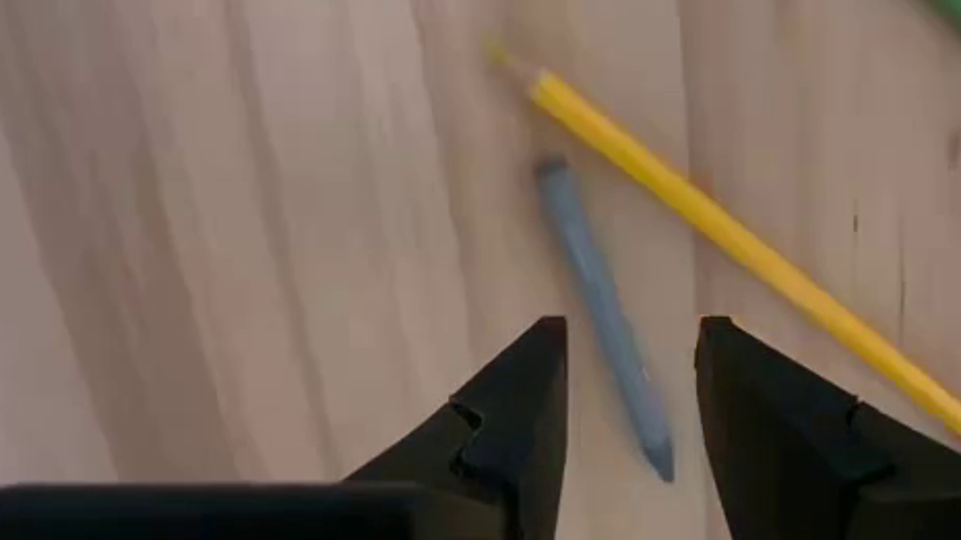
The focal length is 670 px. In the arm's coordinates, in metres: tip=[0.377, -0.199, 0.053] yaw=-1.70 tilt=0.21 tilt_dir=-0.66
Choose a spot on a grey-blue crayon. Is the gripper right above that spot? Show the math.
Grey-blue crayon: pixel (561, 193)
Going straight down, the gripper lands at: (597, 266)
Gap right in the picture ≈ -0.008 m
Gap up in the picture ≈ 0.018 m
Picture right, in the arm's axes = (cos(yaw), sin(yaw)) = (cos(-1.70), sin(-1.70)) = (-0.129, -0.992)
Picture up, in the arm's axes = (-sin(yaw), cos(yaw)) = (0.992, -0.129)
Move = gap right × picture right + gap up × picture up = -0.008 × (-0.129, -0.992) + 0.018 × (0.992, -0.129) = (0.019, 0.006) m
Goal = tip + move = (0.377, -0.199) + (0.019, 0.006) = (0.396, -0.193) m
Length of the move = √(0.019² + 0.006²) = 0.01992 m
Lined up (within 0.02 m)? 0.01992 < 0.02, so yes
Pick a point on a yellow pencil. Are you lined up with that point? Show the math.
Yellow pencil: pixel (550, 92)
Going straight down, the gripper lands at: (597, 266)
Gap right in the picture ≈ -0.011 m
Gap up in the picture ≈ 0.041 m
Picture right, in the arm's axes = (cos(yaw), sin(yaw)) = (cos(-1.70), sin(-1.70)) = (-0.129, -0.992)
Picture up, in the arm's axes = (-sin(yaw), cos(yaw)) = (0.992, -0.129)
Move = gap right × picture right + gap up × picture up = -0.011 × (-0.129, -0.992) + 0.041 × (0.992, -0.129) = (0.042, 0.006) m
Goal = tip + move = (0.377, -0.199) + (0.042, 0.006) = (0.419, -0.193) m
Length of the move = √(0.042² + 0.006²) = 0.042 m
Lined up (within 0.02 m)? 0.042 ≥ 0.02, so no
